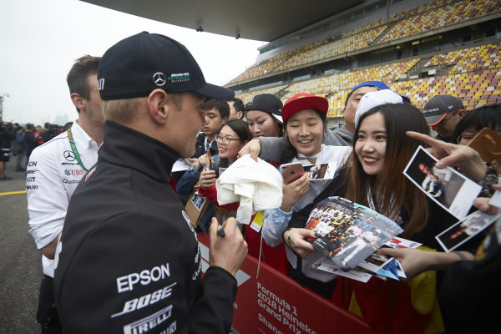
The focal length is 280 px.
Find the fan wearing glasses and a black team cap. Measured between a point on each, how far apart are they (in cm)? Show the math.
Fan wearing glasses: at (225, 152), depth ≈ 139.4 cm
Black team cap: at (153, 70), depth ≈ 57.4 cm
Offset across the image ≈ 14.8 cm
Depth offset = 139.4 − 57.4 = 82.0 cm
Distance = √(offset across the image² + depth offset²) = √(14.8² + 82.0²) = 83.3 cm
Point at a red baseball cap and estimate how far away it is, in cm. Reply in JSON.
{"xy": [304, 104], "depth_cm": 102.5}
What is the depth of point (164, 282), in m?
0.48
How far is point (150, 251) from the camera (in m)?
0.48
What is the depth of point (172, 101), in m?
0.61
